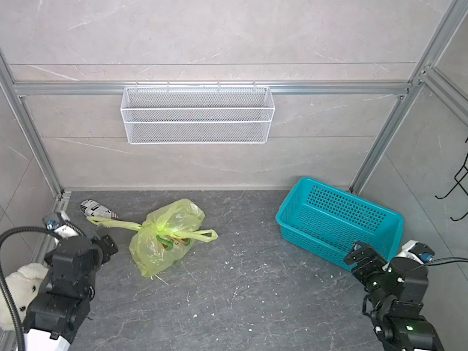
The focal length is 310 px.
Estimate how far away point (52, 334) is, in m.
0.475
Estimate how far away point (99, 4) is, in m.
0.784
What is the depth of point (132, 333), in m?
0.881
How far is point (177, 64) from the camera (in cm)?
89.1
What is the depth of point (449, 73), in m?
0.832
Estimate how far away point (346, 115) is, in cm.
101.7
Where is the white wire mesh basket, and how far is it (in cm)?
(234, 118), 90.1 cm
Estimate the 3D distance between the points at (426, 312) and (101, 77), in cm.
118.7
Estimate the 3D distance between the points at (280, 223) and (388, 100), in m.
0.514
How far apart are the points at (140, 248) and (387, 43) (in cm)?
89.9
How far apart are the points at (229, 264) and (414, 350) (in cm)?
56.7
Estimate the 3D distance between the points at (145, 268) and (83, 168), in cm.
47.5
